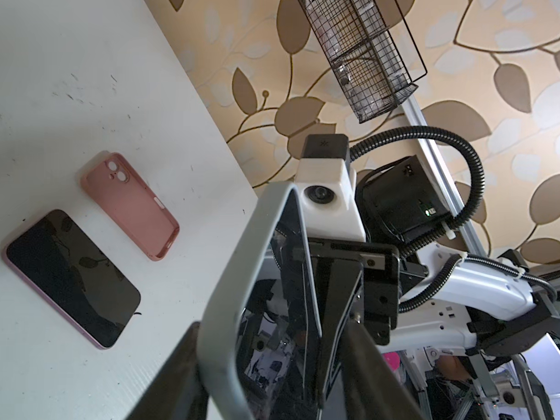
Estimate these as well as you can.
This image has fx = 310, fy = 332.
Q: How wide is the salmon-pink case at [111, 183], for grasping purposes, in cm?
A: 7.2 centimeters
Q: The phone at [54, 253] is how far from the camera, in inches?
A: 13.0 inches
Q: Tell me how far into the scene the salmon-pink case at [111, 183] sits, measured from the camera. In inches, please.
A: 16.8 inches
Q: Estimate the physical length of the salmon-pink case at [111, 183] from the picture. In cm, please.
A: 15.0 centimeters
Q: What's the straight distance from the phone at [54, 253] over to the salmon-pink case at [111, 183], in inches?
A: 4.7 inches
